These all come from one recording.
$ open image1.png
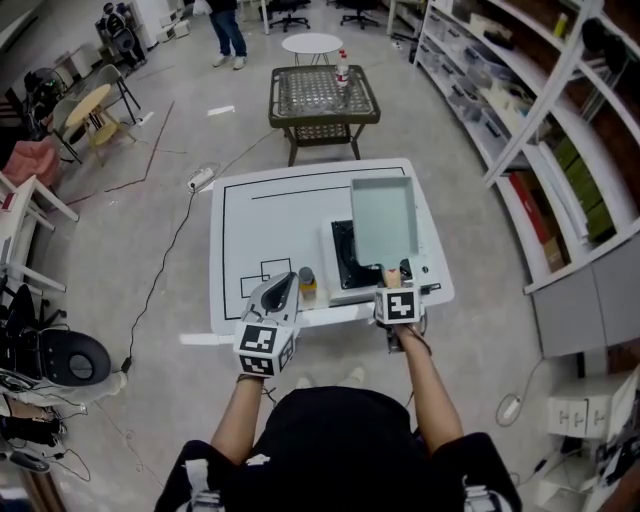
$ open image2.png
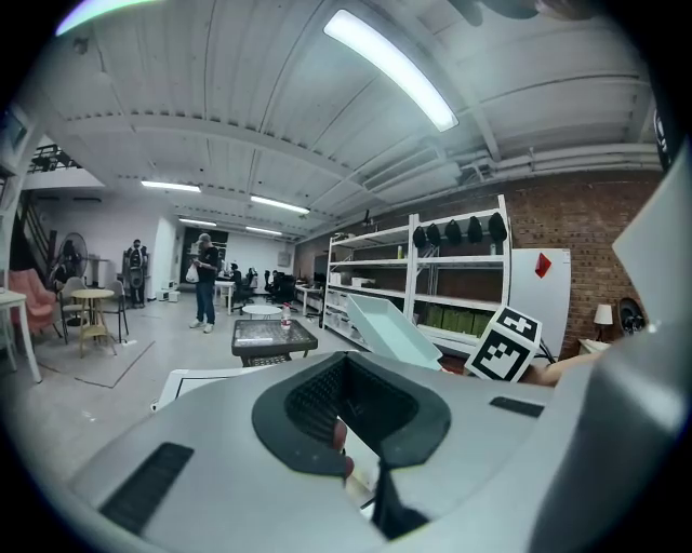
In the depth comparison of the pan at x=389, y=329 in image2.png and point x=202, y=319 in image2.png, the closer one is the pan at x=389, y=329 in image2.png.
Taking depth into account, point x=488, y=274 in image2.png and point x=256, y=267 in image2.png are 6.41 m apart.
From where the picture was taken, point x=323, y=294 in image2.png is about 4.16 m away.
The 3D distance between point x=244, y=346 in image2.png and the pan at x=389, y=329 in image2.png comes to 1.00 m.
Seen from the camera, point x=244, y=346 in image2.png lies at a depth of 0.93 m.
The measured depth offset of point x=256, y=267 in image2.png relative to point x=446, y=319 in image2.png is 3.93 m.
